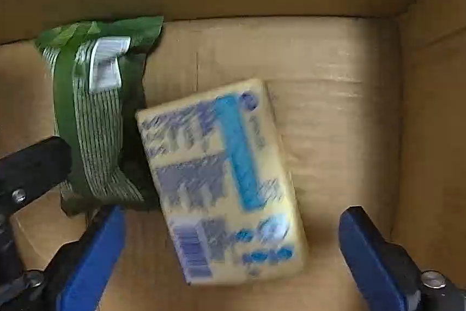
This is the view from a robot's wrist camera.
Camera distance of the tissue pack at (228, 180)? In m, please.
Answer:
Around 0.146 meters.
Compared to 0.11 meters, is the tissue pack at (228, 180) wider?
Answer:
No
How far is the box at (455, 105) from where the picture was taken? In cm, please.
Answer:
Estimated at 11.4 centimeters.
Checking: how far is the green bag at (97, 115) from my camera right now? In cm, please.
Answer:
16.2 centimeters from the camera.
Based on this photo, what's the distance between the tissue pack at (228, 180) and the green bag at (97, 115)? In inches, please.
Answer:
About 2.9 inches, straight-line.
